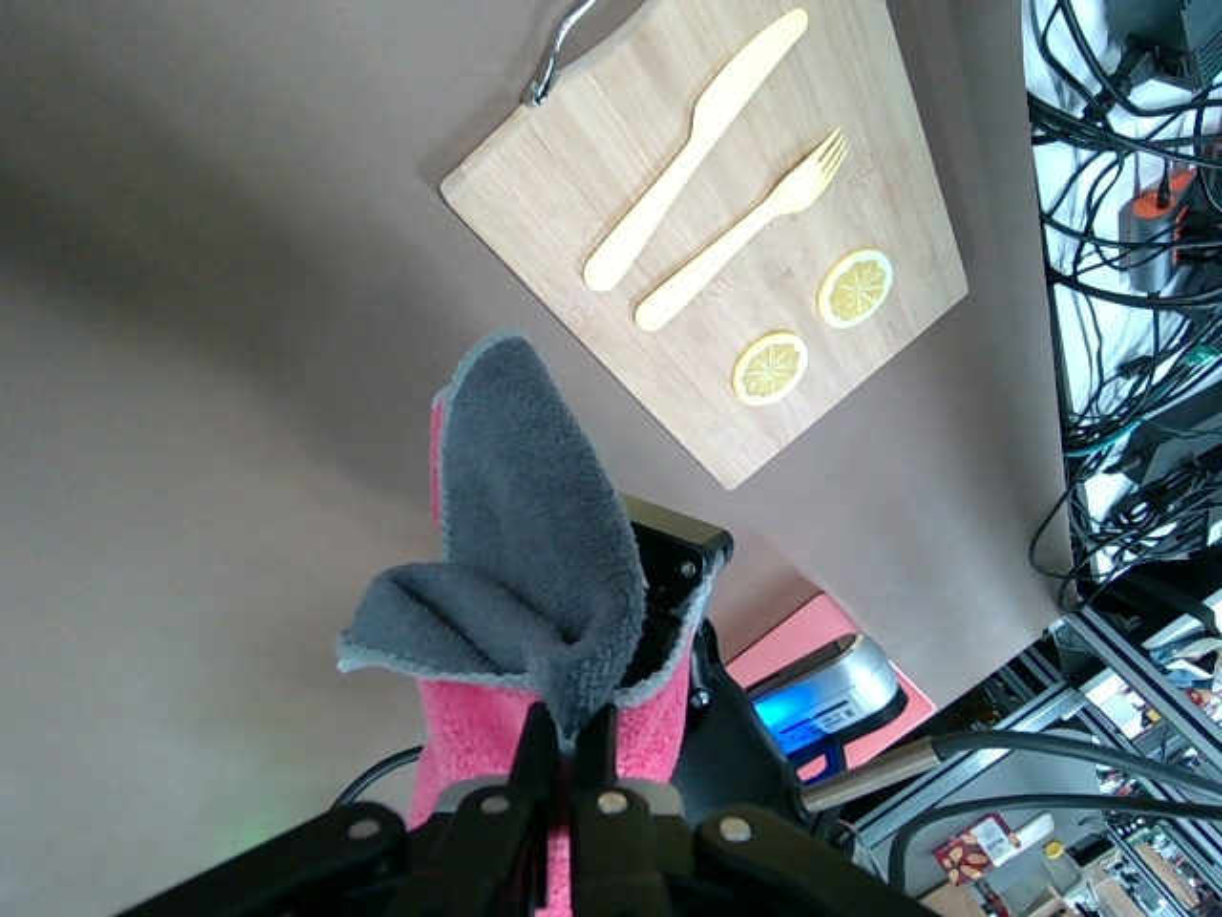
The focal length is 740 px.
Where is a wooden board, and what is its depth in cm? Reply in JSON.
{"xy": [562, 170], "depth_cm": 38.3}
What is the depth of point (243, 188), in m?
0.332
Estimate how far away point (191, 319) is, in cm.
35.9
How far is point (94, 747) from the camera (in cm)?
51.2
